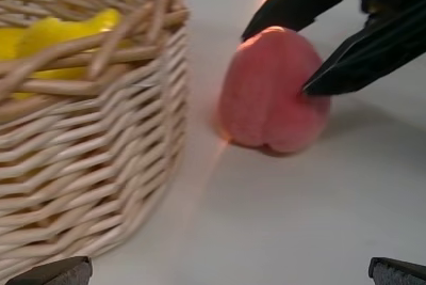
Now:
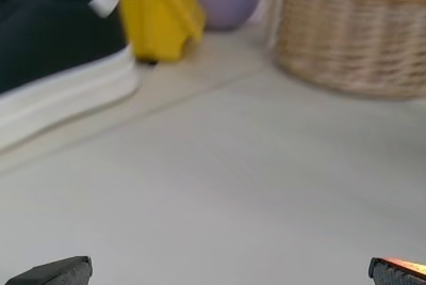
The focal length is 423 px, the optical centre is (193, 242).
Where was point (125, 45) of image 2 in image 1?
out of view
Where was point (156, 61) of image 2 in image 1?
out of view
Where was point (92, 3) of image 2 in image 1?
out of view
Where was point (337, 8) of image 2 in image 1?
out of view
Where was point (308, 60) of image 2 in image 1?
out of view
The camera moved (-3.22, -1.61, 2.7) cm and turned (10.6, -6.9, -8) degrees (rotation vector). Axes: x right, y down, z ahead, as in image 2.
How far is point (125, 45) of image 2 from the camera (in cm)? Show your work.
Match in image 1: out of view, so can't triangulate
Depth: about 36.4 cm
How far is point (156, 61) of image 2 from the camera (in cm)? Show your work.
Match in image 1: out of view, so can't triangulate
Depth: about 48.0 cm
